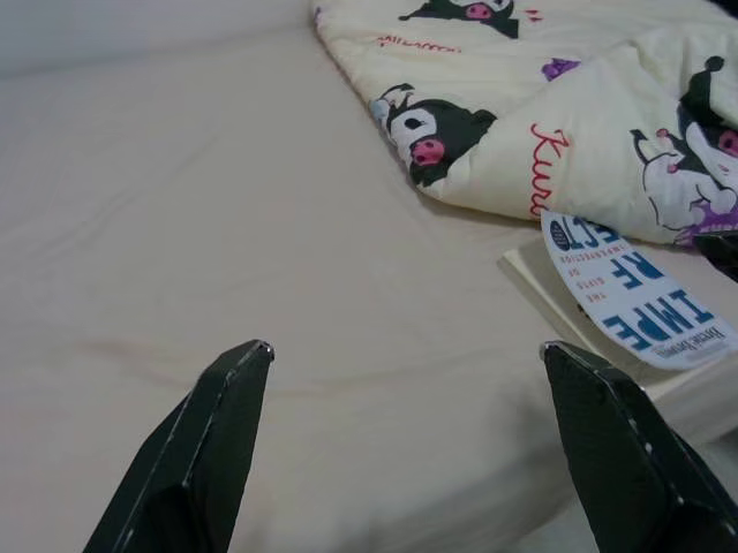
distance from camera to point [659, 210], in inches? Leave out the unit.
19.7
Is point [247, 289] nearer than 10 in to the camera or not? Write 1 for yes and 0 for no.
0
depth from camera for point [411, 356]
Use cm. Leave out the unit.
45.0
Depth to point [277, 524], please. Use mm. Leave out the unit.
365
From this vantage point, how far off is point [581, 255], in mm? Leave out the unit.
491
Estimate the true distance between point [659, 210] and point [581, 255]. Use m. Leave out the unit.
0.100
